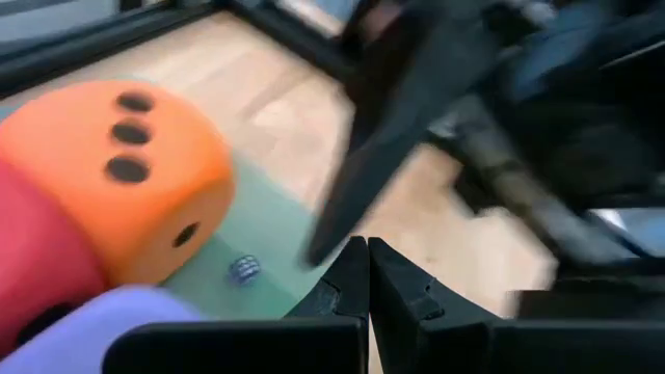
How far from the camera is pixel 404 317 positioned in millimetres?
66

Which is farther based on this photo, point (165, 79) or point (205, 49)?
point (205, 49)

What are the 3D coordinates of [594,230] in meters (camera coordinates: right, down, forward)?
(0.100, 0.015, 0.128)

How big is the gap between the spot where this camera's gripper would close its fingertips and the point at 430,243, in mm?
216

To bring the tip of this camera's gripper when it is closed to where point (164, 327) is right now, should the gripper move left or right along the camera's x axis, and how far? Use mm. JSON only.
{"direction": "left", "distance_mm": 28}

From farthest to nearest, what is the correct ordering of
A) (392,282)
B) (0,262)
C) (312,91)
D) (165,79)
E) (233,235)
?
(312,91) → (165,79) → (233,235) → (0,262) → (392,282)

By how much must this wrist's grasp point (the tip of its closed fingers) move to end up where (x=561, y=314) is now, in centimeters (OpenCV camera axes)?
(7.2, 2.6, 1.1)

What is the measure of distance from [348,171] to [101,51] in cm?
27.7

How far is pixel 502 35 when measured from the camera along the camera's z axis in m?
0.099

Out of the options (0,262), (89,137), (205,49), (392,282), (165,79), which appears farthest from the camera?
(205,49)

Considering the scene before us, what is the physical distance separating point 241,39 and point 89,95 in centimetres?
25.7

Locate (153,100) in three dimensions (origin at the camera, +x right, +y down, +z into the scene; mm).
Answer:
(-83, -41, 153)

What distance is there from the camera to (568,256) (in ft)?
0.463

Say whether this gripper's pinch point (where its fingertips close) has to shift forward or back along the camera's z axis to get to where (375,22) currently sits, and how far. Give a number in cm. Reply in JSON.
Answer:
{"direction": "forward", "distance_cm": 2.3}

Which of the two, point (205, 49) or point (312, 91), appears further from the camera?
point (312, 91)

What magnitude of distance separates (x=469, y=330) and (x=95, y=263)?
0.405 ft

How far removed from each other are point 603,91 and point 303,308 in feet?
0.377

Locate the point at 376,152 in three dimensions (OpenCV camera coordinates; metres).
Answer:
(0.011, -0.010, 0.088)

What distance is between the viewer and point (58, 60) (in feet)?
0.771

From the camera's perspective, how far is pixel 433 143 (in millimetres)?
417

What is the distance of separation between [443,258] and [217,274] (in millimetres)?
197

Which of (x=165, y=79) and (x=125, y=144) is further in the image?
(x=165, y=79)

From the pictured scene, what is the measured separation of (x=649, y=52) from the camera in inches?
3.95

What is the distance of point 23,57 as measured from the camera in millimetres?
219

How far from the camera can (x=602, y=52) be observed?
10.5 cm

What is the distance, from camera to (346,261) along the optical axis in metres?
0.086

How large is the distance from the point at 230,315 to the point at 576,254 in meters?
0.177
